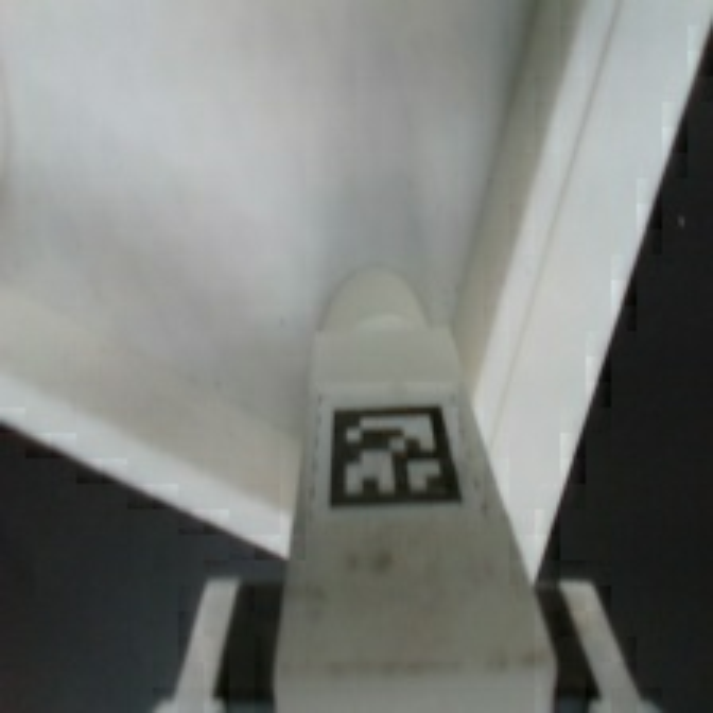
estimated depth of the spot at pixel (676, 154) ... 0.141 metres
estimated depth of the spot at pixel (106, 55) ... 0.122 metres
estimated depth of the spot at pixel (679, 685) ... 0.177 metres
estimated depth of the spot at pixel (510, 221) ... 0.118 metres
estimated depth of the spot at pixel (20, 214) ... 0.127 metres
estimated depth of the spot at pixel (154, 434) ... 0.116 metres
